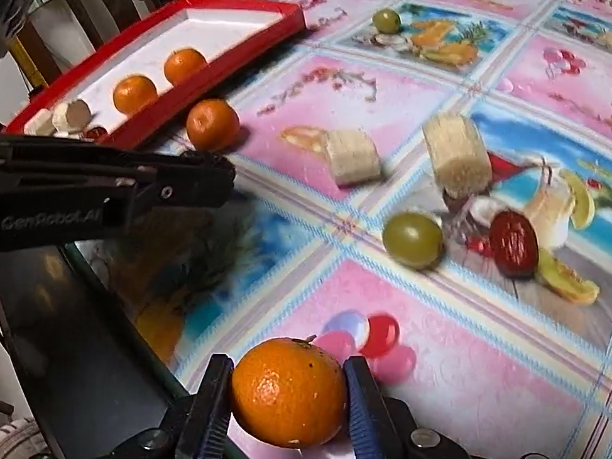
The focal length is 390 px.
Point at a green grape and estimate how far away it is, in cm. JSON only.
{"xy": [413, 238], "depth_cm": 15.2}
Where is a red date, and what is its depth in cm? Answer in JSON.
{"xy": [511, 235], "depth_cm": 14.4}
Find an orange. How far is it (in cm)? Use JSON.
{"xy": [287, 388], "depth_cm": 9.9}
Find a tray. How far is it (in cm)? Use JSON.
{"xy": [231, 31], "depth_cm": 35.0}
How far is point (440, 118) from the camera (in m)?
0.176
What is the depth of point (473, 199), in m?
0.177
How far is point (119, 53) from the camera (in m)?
0.377
